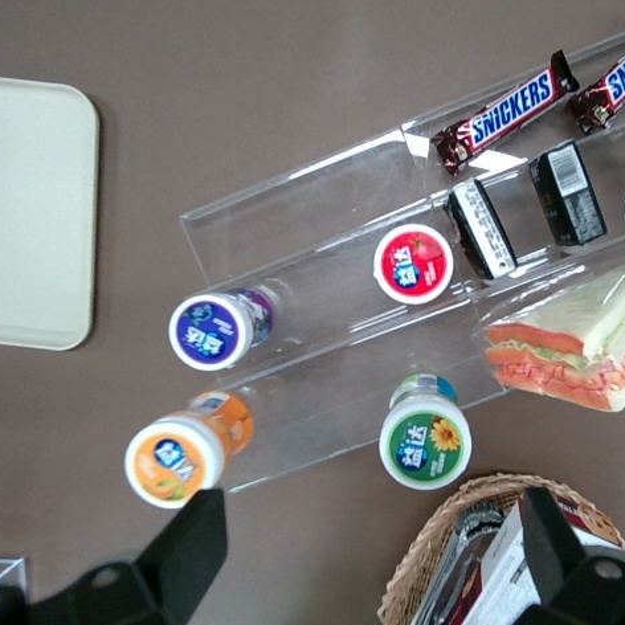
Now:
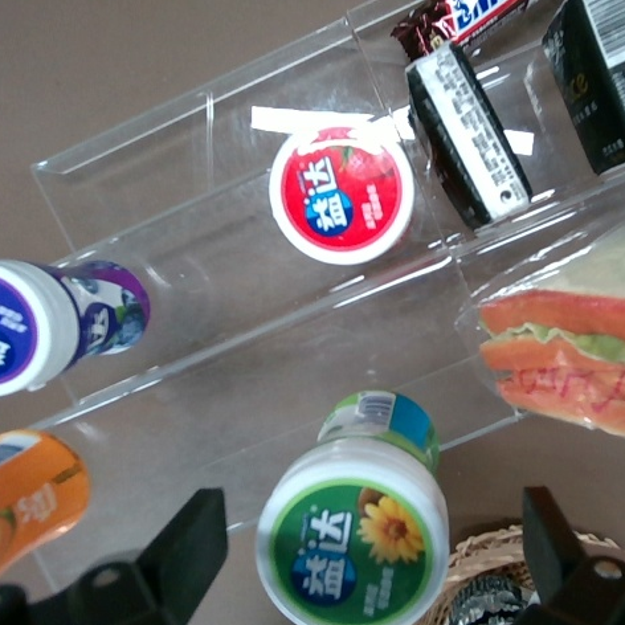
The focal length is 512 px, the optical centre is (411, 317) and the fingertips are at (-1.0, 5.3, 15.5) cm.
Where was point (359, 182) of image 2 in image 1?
[424, 260]
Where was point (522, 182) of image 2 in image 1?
[512, 257]
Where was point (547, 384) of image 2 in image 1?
[521, 371]
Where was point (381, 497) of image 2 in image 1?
[441, 419]
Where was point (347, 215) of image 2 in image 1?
[416, 277]
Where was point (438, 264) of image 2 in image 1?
[463, 302]
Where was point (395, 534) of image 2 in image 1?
[446, 437]
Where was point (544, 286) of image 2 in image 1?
[521, 321]
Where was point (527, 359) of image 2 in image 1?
[511, 358]
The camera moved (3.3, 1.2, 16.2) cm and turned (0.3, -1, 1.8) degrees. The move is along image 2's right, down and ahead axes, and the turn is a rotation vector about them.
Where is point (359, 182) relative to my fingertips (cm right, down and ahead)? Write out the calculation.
Match in image 1: (424, 260)
Lens distortion: small
Corrected for the turn = (424, 260) rotated by (-0.3, 1, -1.8) degrees = (431, 262)
Shift in y = 262 - 182 = 80 px
Pixels from centre = 262 - 317 = -55 px
Depth = (focal length * move down - pixels from centre * move ahead) / shift = (512 * 1.2 - (-55) * 16.2) / 80 = (614.4 - (-891)) / 80 = 1505.4 / 80 = 18.8 cm
Right of the camera = (x - centre x) * depth / focal length = (359 - 411) * 18.8 / 512 = -1.9 cm
Down from the camera = (y - centre y) * depth / focal length = (182 - 317) * 18.8 / 512 = -5.0 cm
Offset = (right, down, depth) - fingertips = (-1.9, -5.0, 18.8) - (-1.0, 5.3, 15.5) = (-0.9, -10.3, 3.3) cm
Between the fingers? no
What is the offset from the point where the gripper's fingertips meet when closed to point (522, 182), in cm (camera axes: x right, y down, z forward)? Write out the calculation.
Match in image 1: (512, 257)
Lens distortion: small
Corrected for the turn = (512, 257) rotated by (-0.3, 1, -1.8) degrees = (519, 256)
Shift in y = 256 - 182 = 74 px
Pixels from centre = 256 - 317 = -61 px
Depth = (focal length * move down - pixels from centre * move ahead) / shift = (512 * 1.2 - (-61) * 16.2) / 74 = (614.4 - (-988.2)) / 74 = 1602.6 / 74 = 21.7 cm
Right of the camera = (x - centre x) * depth / focal length = (522 - 411) * 21.7 / 512 = 4.7 cm
Down from the camera = (y - centre y) * depth / focal length = (182 - 317) * 21.7 / 512 = -5.7 cm
Offset = (right, down, depth) - fingertips = (4.7, -5.7, 21.7) - (-1.0, 5.3, 15.5) = (5.7, -11.0, 6.2) cm
Between the fingers? no
